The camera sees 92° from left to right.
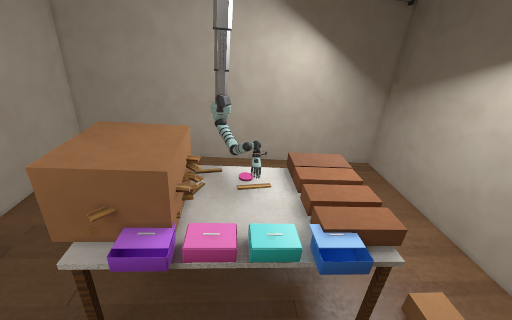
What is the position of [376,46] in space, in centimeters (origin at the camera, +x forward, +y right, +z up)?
(357.0, 172.6, 162.5)

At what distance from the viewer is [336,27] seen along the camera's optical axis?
11.219 feet

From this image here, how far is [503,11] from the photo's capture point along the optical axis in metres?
2.286

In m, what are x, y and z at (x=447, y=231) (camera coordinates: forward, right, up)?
(2.778, 2.135, -0.797)

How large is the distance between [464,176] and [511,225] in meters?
0.596

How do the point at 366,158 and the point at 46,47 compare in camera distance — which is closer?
the point at 46,47

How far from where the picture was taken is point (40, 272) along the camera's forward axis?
1979mm

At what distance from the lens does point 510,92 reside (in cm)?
220.3

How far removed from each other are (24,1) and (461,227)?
5238 mm

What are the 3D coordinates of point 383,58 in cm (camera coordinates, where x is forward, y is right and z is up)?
(365.0, 186.7, 148.6)

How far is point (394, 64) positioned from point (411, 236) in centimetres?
248.1

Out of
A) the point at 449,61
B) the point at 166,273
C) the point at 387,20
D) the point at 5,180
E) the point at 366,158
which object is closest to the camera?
the point at 166,273

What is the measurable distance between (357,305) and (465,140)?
2047mm

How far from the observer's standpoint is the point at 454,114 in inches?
108.12

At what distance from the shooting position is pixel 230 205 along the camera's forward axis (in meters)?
1.780

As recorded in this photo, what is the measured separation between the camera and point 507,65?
2236mm

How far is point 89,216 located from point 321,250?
1.246 meters

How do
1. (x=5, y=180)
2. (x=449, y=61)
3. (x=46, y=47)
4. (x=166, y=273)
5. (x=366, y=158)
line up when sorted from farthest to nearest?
(x=366, y=158) > (x=46, y=47) > (x=449, y=61) > (x=5, y=180) > (x=166, y=273)

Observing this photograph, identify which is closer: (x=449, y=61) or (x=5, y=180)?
(x=5, y=180)

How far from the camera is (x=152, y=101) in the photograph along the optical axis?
3.652 metres

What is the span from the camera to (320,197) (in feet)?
5.681

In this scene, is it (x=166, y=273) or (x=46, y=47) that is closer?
(x=166, y=273)

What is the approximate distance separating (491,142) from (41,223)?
440.7 centimetres
